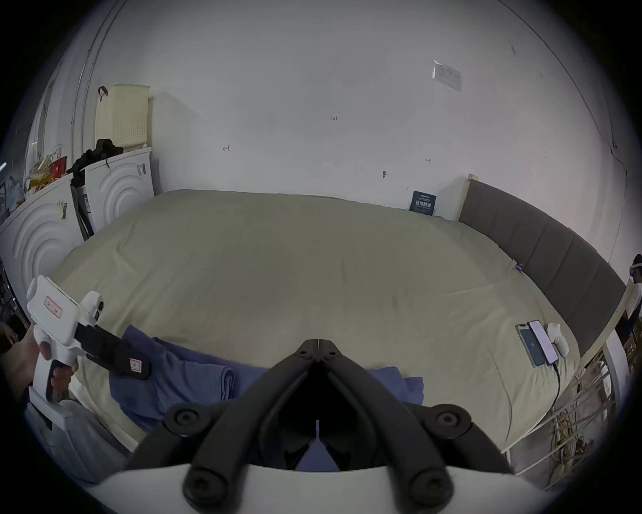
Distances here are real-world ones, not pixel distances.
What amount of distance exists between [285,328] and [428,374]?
0.26 meters

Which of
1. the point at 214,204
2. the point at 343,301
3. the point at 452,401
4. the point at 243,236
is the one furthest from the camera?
the point at 214,204

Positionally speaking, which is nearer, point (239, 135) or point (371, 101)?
point (371, 101)

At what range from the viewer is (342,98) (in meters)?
0.81

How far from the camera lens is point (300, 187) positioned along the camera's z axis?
109.2cm

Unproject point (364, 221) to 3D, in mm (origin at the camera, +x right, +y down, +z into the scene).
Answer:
(182, -148, 766)

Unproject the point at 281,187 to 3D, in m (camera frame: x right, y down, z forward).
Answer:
(-0.241, -0.424, 1.095)

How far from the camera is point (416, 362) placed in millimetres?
264

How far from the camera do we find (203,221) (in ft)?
2.00

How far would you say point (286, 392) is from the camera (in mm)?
61

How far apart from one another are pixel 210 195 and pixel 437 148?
54.85 inches

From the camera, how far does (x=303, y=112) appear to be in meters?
0.86

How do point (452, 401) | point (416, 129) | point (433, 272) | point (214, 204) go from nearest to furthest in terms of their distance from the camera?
point (452, 401)
point (433, 272)
point (214, 204)
point (416, 129)

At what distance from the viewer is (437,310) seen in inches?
14.50

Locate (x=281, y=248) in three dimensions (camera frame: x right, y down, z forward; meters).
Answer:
(-0.108, -0.025, 0.509)

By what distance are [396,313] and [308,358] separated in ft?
1.05

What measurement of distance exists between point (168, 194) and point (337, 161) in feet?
3.60

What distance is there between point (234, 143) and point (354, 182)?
0.78 m

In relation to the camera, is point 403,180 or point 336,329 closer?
point 336,329

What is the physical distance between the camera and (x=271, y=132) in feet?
3.01

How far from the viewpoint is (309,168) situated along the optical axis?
1.03 metres

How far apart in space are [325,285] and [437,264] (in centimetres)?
37.7

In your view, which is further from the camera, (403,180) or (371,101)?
(403,180)
